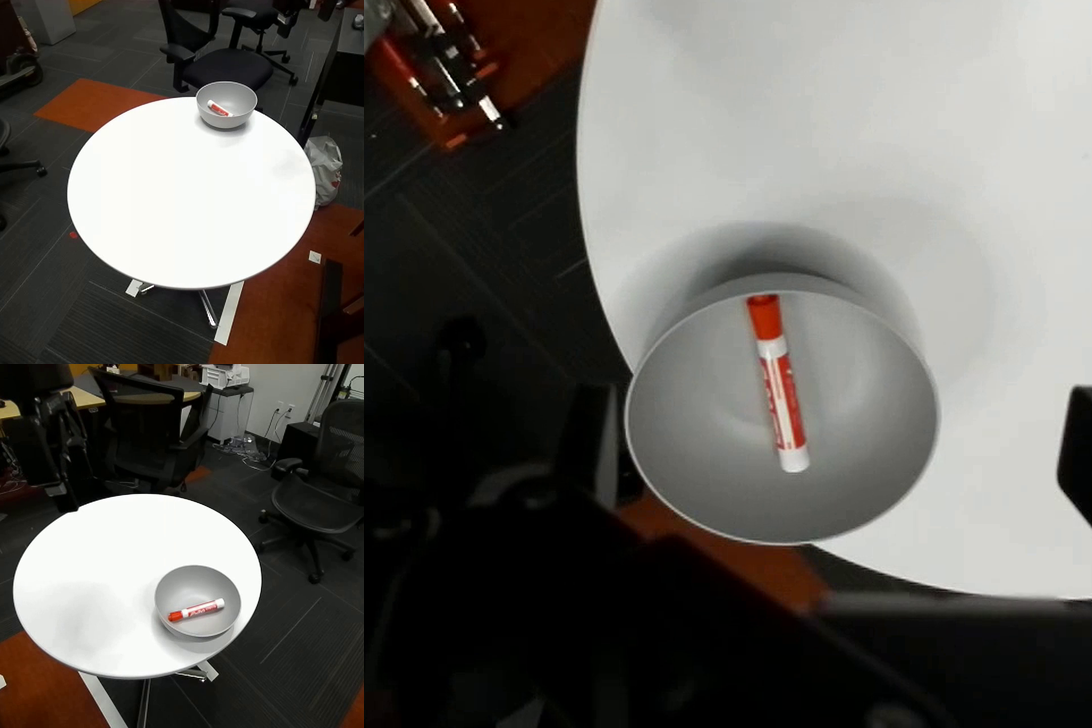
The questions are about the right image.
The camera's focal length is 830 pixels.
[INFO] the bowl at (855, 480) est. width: 166 millimeters.
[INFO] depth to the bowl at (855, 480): 507 millimeters.
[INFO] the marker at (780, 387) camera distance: 501 millimeters.
